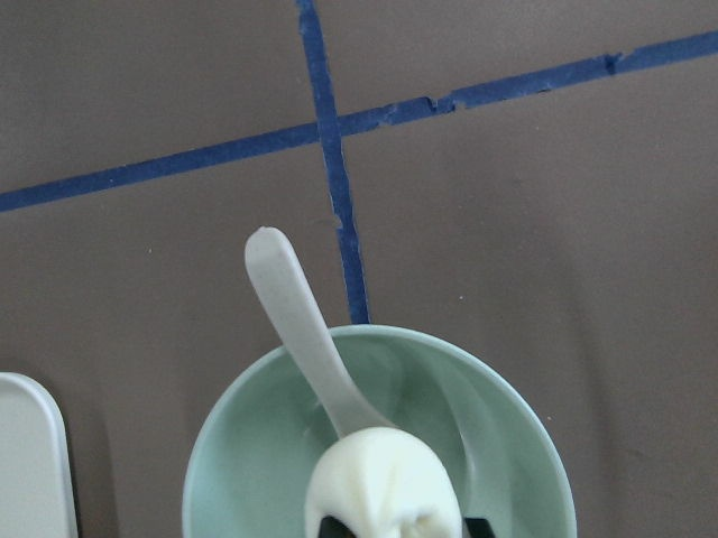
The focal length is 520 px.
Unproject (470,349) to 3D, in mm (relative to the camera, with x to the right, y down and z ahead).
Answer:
(49, 37, 231)

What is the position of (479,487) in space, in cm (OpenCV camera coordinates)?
(5.1, 9.4, 22.0)

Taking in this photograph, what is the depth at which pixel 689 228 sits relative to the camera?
219 mm

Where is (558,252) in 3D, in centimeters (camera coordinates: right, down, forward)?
(8.6, -0.6, 22.7)

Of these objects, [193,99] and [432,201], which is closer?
[432,201]

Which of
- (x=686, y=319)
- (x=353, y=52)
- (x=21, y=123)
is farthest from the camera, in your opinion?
(x=21, y=123)

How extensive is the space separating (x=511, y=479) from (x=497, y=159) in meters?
0.137

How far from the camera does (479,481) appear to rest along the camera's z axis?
0.723 feet

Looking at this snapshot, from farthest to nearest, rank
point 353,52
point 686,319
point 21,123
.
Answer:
point 21,123
point 353,52
point 686,319

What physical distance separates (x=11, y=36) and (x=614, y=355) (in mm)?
341

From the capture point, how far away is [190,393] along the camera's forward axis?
0.251 metres

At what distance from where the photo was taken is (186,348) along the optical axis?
0.829 feet

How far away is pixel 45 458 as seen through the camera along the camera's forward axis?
259 mm

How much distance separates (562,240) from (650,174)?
0.046 meters

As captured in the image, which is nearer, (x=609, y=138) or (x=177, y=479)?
(x=609, y=138)

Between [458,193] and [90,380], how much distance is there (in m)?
0.203

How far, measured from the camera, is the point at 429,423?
22.5 centimetres

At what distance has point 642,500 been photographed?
218 millimetres

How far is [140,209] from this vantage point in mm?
260

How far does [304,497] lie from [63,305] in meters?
0.156

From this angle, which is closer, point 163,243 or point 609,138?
point 609,138

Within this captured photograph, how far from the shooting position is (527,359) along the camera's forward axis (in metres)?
0.227

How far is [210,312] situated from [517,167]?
159 millimetres
